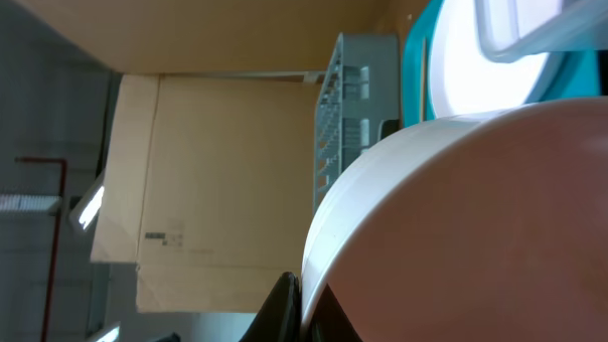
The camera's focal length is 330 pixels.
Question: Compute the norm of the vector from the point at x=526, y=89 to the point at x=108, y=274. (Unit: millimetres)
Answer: 3759 millimetres.

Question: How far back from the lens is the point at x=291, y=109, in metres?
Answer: 1.155 metres.

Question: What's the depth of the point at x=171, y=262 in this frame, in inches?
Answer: 41.4 inches.

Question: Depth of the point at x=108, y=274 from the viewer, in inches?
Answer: 125.1 inches.

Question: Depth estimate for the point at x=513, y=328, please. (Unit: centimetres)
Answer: 12.7 centimetres.

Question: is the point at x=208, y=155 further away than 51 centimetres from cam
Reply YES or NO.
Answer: YES.

